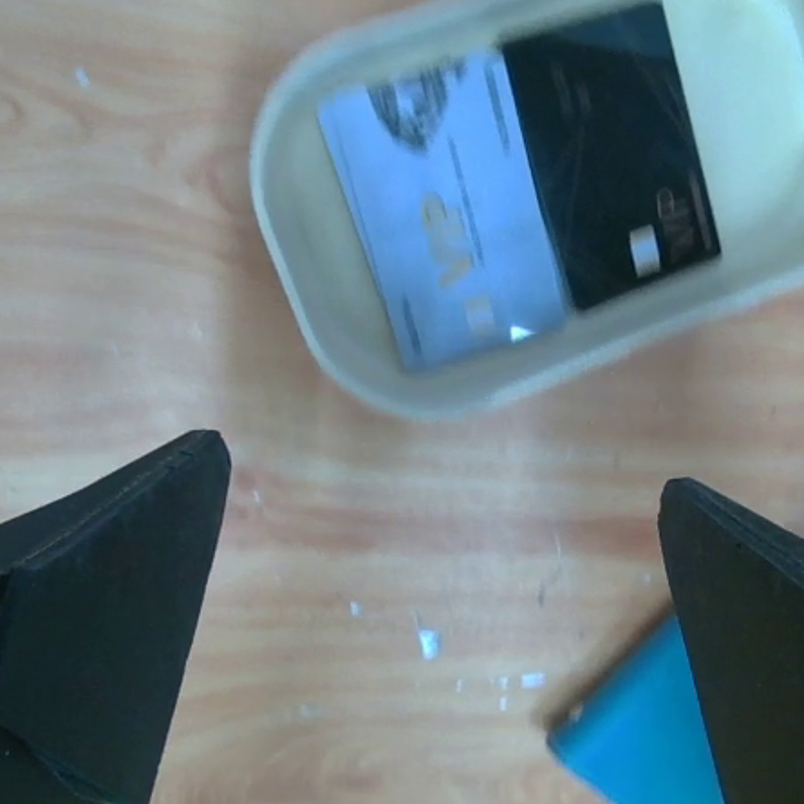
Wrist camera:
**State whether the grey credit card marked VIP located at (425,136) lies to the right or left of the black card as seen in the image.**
left

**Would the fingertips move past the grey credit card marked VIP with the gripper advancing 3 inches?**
No.

